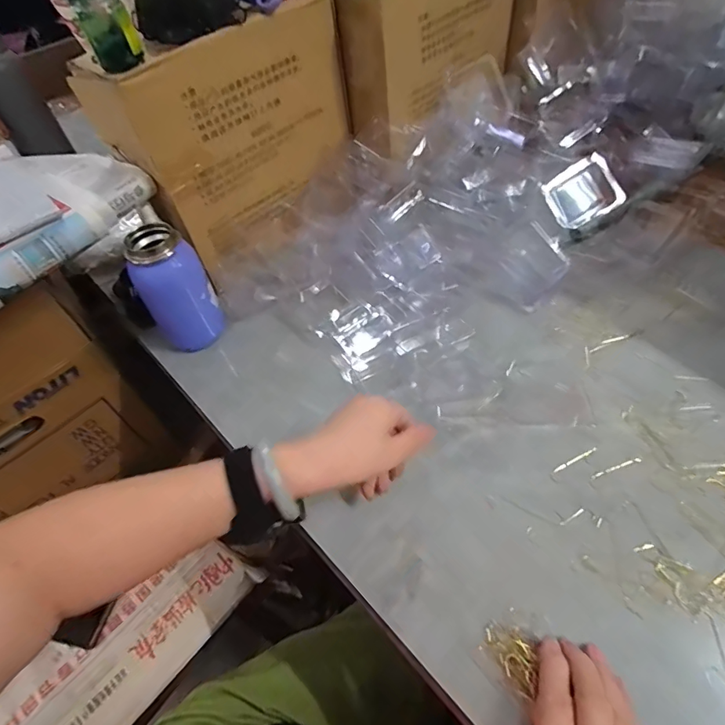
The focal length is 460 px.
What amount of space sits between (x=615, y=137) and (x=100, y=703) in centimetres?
101.9

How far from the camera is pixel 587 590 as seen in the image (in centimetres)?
36.0

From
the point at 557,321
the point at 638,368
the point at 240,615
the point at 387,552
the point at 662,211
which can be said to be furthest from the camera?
the point at 240,615

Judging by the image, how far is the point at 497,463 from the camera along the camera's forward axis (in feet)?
1.430

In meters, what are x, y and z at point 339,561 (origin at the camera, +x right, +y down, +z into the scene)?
(-0.019, 0.167, 0.389)

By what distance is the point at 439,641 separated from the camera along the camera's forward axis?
353 millimetres

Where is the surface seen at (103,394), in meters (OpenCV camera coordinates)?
(-0.367, 0.045, 0.658)

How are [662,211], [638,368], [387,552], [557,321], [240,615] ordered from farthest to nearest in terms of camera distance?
[240,615]
[662,211]
[557,321]
[638,368]
[387,552]

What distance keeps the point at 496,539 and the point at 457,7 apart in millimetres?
650

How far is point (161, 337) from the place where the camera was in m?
0.591

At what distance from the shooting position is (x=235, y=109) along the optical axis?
52.9 centimetres

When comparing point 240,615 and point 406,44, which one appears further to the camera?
point 240,615

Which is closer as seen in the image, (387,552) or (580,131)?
(387,552)

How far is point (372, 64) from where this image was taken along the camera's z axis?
574 millimetres

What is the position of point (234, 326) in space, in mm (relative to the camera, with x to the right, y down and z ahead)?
(-165, -46, 599)

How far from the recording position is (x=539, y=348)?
1.698ft

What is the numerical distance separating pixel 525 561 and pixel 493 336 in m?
0.248

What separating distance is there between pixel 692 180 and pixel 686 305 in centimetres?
24.9

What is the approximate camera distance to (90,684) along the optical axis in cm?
59.2

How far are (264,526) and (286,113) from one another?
56.0 centimetres

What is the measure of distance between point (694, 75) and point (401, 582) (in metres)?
0.806

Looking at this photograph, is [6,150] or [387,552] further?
[6,150]

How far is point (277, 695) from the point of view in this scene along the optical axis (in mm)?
465
